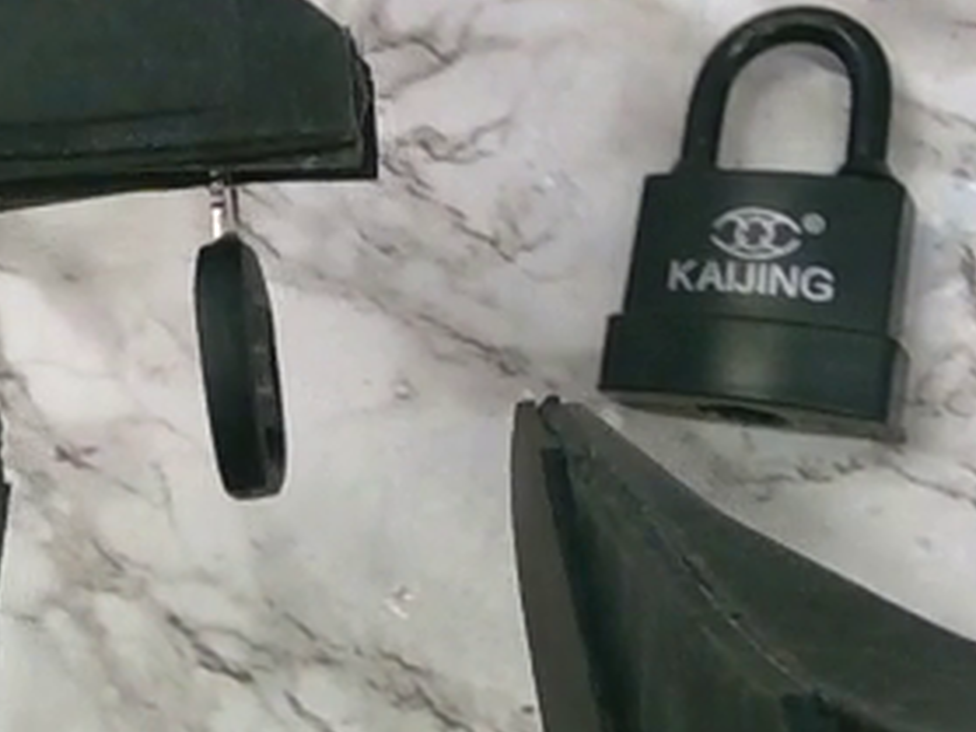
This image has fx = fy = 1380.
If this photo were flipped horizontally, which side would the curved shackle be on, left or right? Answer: left
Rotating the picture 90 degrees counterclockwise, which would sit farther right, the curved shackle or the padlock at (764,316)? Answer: the padlock
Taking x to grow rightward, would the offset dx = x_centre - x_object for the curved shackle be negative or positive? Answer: negative
